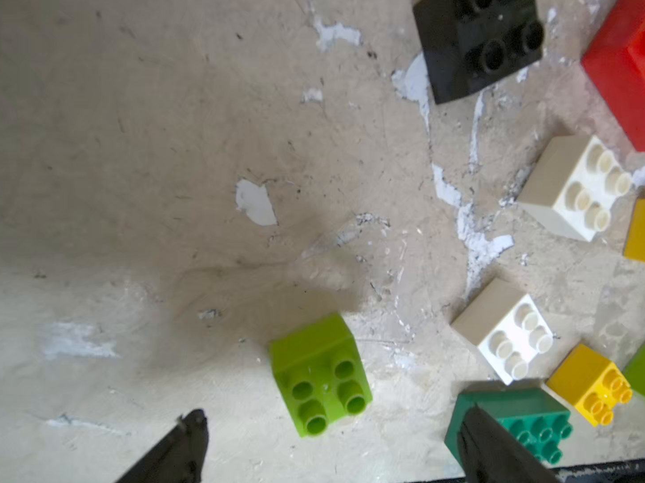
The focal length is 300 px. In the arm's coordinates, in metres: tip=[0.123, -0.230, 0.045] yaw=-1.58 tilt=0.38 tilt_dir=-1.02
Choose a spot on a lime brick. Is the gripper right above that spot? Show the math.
Lime brick: pixel (318, 372)
Spot straight below the gripper: (327, 393)
Error right in the image ≈ -0.003 m
Error up in the image ≈ 0.008 m
Image right, in the arm's axes = (cos(yaw), sin(yaw)) = (cos(-1.58), sin(-1.58)) = (-0.009, -1.000)
Image up, in the arm's axes = (-sin(yaw), cos(yaw)) = (1.000, -0.009)
Move = error right × image right + error up × image up = -0.003 × (-0.009, -1.000) + 0.008 × (1.000, -0.009) = (0.008, 0.003) m
Target = tip + move = (0.123, -0.230) + (0.008, 0.003) = (0.131, -0.227) m
Distance to move = √(0.008² + 0.003²) = 0.009 m
Lined up (within 0.02 m)? 0.009 < 0.02, so yes
